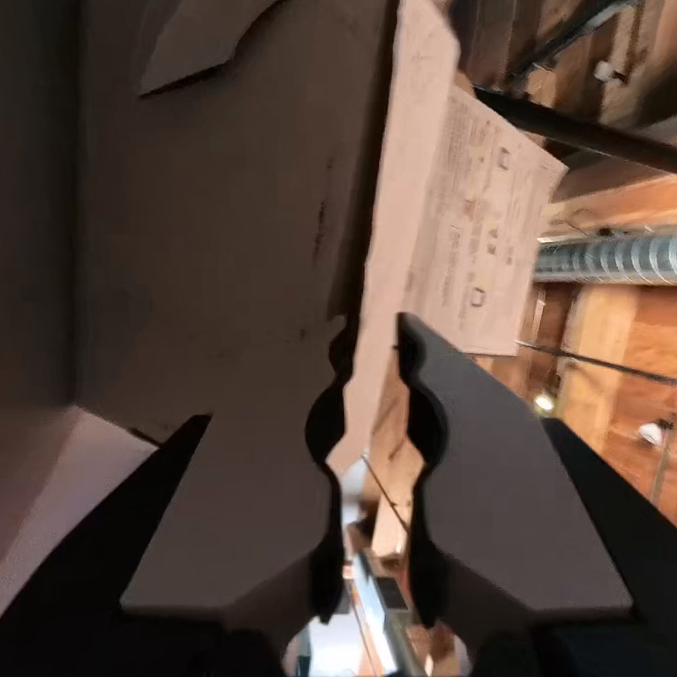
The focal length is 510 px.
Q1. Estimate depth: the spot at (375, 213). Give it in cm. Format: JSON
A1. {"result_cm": 13.6}

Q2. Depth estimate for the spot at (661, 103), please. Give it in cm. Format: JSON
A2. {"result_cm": 341.9}

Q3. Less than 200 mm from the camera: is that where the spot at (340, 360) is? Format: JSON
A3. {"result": true}

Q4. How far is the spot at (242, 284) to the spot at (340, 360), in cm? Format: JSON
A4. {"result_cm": 4.7}

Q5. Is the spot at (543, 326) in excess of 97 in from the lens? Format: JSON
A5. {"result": true}

